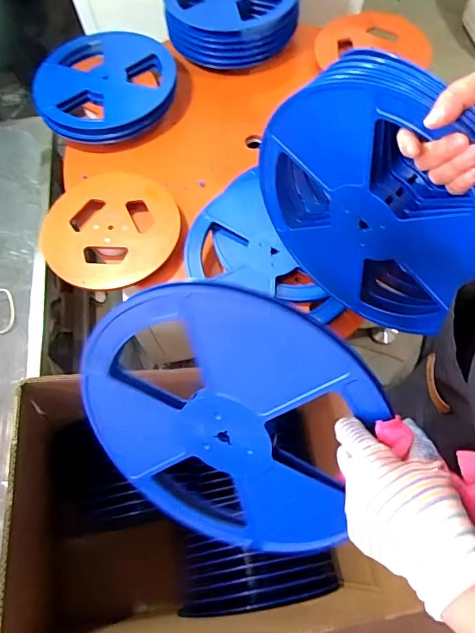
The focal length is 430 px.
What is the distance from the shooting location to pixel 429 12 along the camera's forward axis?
1714mm

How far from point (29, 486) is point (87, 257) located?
16.38 inches

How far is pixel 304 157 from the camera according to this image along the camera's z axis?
507 mm

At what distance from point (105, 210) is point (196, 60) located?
1.520 feet

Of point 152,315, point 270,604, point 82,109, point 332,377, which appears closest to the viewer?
point 332,377

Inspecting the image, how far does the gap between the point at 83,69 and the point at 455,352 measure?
102.4 centimetres

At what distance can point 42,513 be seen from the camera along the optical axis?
0.728 meters

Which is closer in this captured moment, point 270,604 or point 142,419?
point 142,419

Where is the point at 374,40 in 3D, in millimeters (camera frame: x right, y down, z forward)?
(334, -672, 1056)

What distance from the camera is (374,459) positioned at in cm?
33.6

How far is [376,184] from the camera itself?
18.47 inches

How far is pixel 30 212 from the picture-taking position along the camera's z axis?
3.284 feet

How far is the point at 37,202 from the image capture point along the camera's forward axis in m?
1.017

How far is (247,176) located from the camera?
863 mm

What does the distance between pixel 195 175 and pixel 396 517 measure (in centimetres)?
82.7

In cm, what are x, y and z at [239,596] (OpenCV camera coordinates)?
(0.4, 48.2, 75.0)

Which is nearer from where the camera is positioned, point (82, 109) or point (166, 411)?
point (166, 411)

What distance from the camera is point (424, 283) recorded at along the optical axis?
505 mm

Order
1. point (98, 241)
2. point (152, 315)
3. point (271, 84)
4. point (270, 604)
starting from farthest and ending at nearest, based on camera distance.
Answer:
point (271, 84)
point (98, 241)
point (270, 604)
point (152, 315)

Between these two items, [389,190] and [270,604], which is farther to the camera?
[270,604]

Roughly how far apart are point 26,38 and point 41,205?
1.093 metres

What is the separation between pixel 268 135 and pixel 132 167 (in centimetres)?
50.4

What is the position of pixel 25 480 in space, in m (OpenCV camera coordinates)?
(-0.357, 0.275, 0.732)
